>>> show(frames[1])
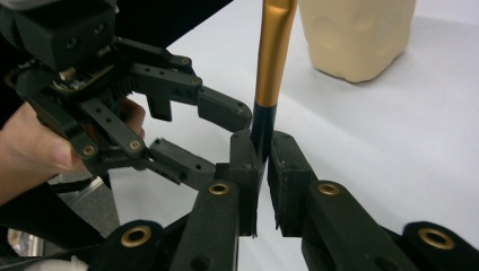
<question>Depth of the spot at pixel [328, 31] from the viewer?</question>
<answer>Approx. 229 mm</answer>
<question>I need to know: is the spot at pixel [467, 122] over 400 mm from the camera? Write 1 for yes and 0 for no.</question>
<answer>0</answer>
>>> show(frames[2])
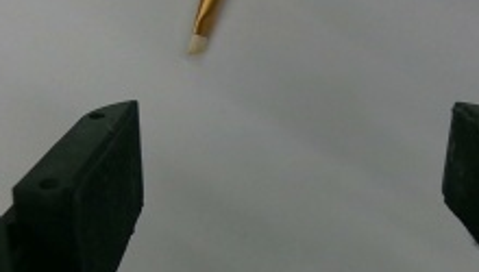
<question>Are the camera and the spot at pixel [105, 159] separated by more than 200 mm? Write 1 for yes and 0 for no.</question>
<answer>0</answer>
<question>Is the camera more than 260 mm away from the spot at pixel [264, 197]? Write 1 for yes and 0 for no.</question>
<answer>0</answer>
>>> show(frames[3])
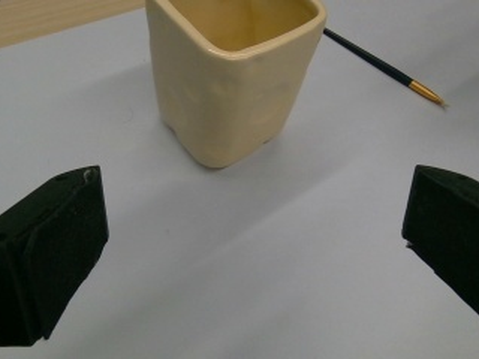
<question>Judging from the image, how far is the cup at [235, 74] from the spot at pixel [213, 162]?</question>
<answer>Approx. 86 mm</answer>
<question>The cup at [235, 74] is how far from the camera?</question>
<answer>Approx. 163 mm</answer>
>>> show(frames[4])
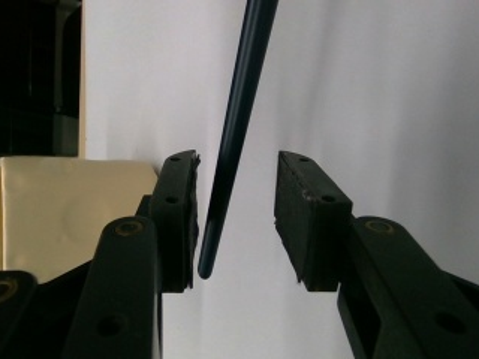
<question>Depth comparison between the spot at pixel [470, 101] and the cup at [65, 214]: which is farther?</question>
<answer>The cup at [65, 214]</answer>
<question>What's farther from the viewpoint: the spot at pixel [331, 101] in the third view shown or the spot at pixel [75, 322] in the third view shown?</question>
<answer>The spot at pixel [331, 101] in the third view shown</answer>
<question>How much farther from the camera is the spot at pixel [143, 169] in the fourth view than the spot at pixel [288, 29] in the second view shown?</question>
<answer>94 mm</answer>
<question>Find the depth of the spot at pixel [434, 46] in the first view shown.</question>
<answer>Approx. 253 mm</answer>
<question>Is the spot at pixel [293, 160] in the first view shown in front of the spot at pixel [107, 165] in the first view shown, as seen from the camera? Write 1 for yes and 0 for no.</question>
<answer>1</answer>
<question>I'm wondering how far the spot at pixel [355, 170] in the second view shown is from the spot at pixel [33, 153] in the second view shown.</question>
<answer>Approx. 109 mm</answer>
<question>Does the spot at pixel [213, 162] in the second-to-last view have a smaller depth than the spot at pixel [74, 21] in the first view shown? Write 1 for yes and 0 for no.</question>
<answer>0</answer>
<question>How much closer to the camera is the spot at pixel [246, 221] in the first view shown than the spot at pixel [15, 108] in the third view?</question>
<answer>181 mm</answer>
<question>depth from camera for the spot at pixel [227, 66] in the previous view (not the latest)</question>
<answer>Approx. 158 mm</answer>
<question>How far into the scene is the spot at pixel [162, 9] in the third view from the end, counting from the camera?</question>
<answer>Approx. 150 mm</answer>
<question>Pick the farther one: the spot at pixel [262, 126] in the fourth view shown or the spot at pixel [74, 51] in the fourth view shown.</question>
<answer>The spot at pixel [74, 51] in the fourth view shown</answer>
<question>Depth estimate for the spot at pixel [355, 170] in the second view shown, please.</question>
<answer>Approx. 161 mm</answer>
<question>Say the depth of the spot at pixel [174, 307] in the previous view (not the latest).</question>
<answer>Approx. 201 mm</answer>
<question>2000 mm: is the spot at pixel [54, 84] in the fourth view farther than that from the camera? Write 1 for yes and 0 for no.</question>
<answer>0</answer>
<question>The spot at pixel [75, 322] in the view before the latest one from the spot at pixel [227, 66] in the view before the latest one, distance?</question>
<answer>Approx. 170 mm</answer>
